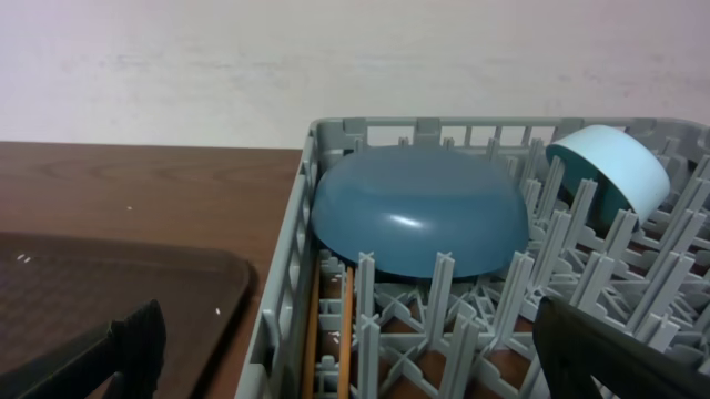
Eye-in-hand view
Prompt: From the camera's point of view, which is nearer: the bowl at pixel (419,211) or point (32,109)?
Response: The closer one is the bowl at pixel (419,211).

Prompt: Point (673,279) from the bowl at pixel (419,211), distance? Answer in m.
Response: Around 0.177 meters.

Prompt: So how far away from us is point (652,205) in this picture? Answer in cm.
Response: 32.5 centimeters.

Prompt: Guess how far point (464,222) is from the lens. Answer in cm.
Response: I'd estimate 25.8 centimeters.

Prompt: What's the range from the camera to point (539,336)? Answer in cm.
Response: It's about 9.1 centimeters away.

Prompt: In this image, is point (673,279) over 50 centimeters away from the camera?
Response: No.

